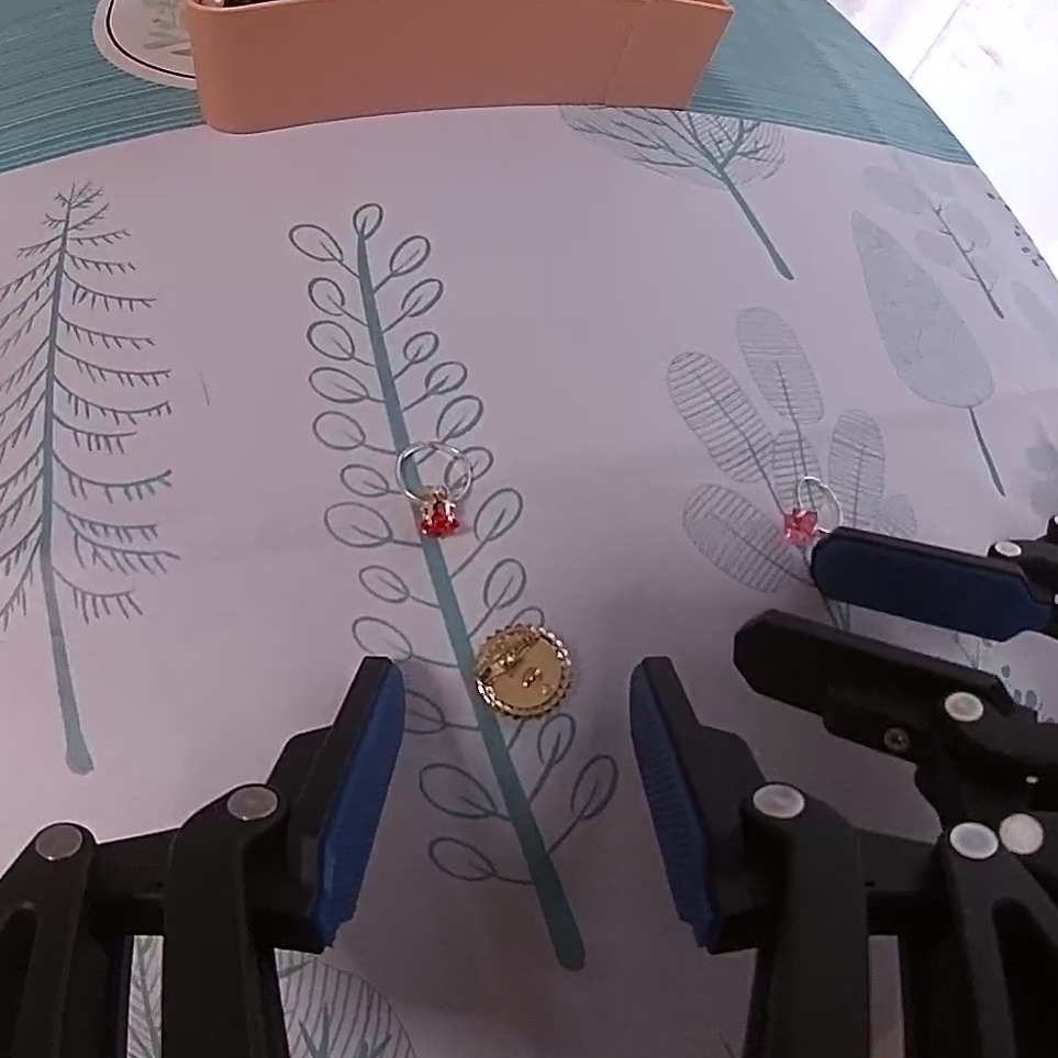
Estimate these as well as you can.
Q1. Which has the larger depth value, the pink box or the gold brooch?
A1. pink box

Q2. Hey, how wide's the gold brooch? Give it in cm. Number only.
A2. 2

